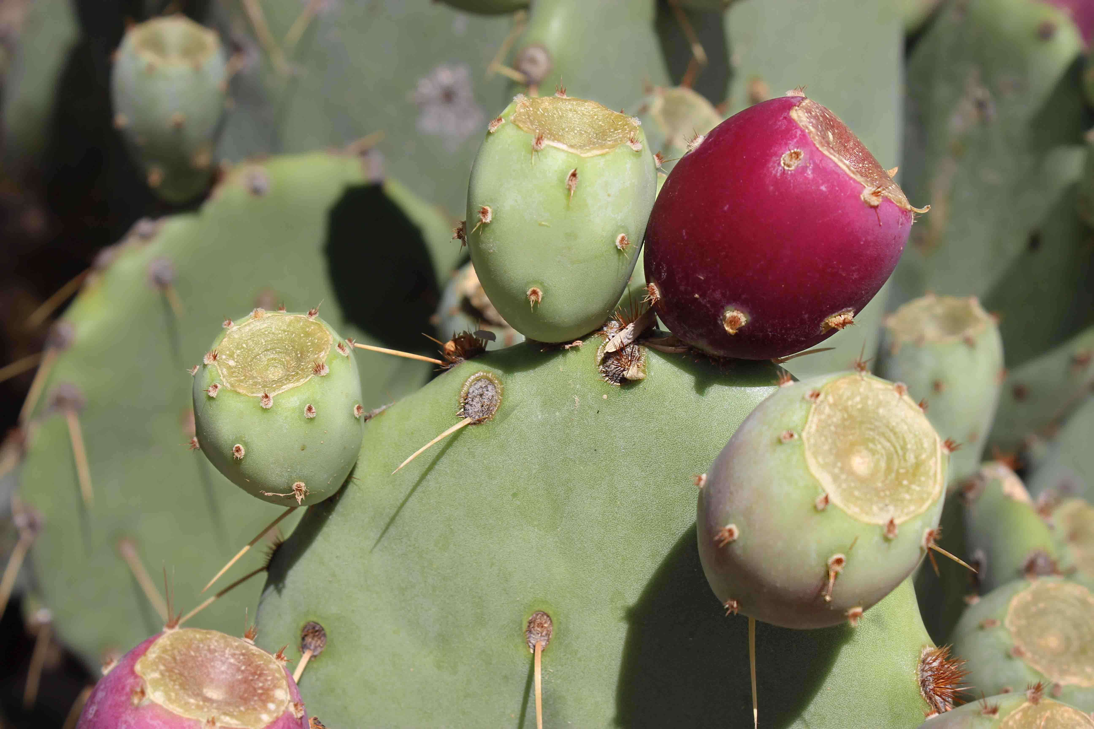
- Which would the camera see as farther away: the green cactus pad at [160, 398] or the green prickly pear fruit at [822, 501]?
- Looks like the green cactus pad.
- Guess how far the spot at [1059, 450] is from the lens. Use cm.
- About 52.5 cm.
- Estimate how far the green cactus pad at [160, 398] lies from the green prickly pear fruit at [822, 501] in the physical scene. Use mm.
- Straight line: 292 mm.
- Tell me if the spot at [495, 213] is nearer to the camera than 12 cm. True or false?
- False
